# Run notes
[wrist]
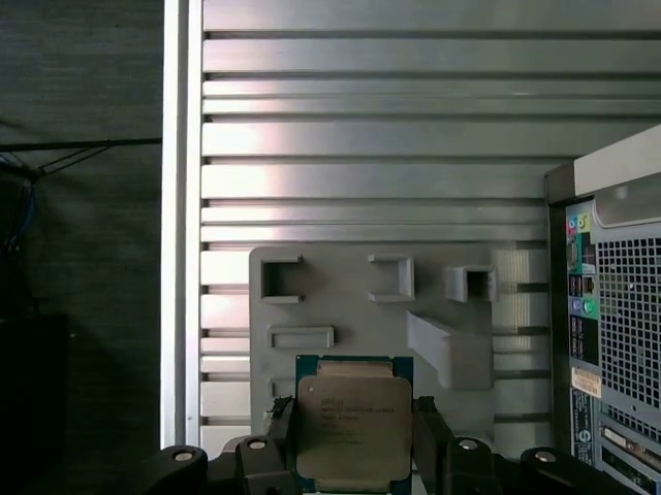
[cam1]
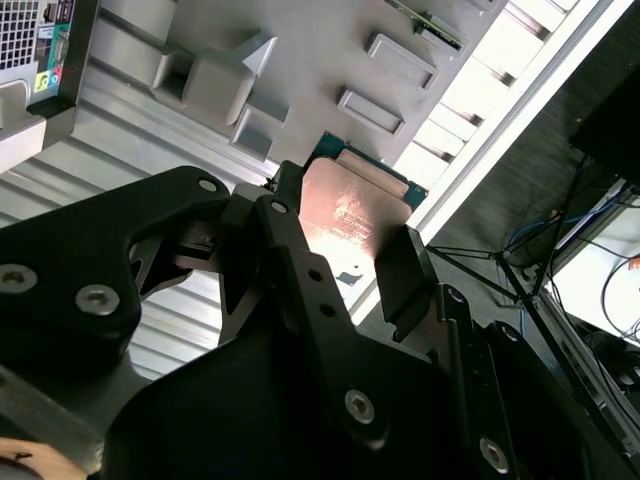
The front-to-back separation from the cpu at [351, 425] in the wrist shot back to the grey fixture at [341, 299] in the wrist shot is 21.8 centimeters.
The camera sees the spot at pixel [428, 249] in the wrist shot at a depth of 37.1 centimeters.
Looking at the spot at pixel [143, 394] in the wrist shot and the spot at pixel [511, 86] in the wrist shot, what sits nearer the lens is the spot at pixel [511, 86] in the wrist shot.
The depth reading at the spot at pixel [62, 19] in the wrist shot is 126.1 centimeters.
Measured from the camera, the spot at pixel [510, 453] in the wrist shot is 37.0 centimeters away.
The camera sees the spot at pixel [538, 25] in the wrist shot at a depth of 38.3 centimeters.
